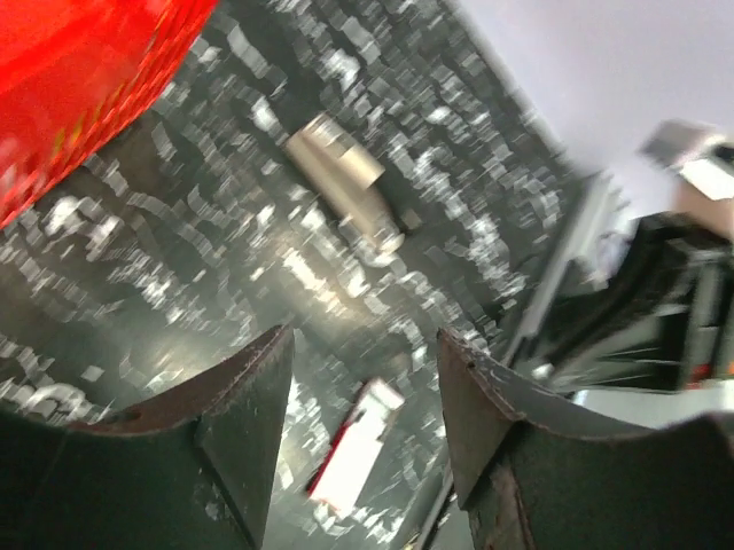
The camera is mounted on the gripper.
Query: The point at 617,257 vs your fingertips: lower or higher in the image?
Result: higher
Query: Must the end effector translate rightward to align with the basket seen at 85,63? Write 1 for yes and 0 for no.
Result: 0
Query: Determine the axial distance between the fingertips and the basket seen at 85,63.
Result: 11 centimetres
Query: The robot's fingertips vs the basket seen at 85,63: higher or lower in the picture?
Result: lower
